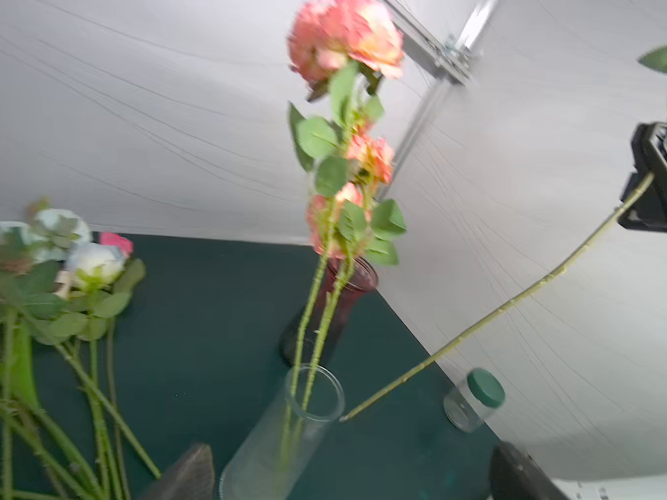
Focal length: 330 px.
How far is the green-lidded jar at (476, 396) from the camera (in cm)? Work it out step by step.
Actual size ≈ 12.7 cm
Opposite edges: (451, 421), (495, 378)
Size in the image = √((495 - 451)² + (421 - 378)²) = 62 px
Distance = focal length · actual size / size in the image = 330 · 12.7 / 62 = 67.6 cm
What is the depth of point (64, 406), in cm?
39.9
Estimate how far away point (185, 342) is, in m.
0.545
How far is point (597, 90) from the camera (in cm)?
67.0
